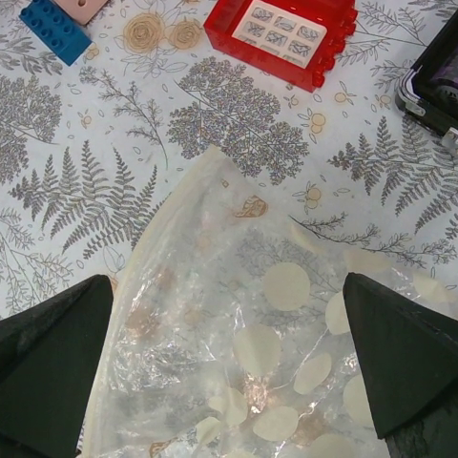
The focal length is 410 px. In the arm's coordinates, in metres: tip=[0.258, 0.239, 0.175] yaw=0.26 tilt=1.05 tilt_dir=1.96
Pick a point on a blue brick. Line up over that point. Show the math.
Blue brick: at (47, 19)
Spot straight below the gripper: (266, 290)
Error right in the image ≈ -0.200 m
Error up in the image ≈ 0.246 m
Image right, in the arm's axes = (cos(yaw), sin(yaw)) = (cos(0.26), sin(0.26)) = (0.966, 0.257)
Image up, in the arm's axes = (-sin(yaw), cos(yaw)) = (-0.257, 0.966)
Move = error right × image right + error up × image up = -0.200 × (0.966, 0.257) + 0.246 × (-0.257, 0.966) = (-0.256, 0.186) m
Goal = tip + move = (0.258, 0.239) + (-0.256, 0.186) = (0.002, 0.425) m
Distance to move = √((-0.256)² + 0.186²) = 0.316 m
Lined up before the move (within 0.02 m)? 0.316 ≥ 0.02, so no
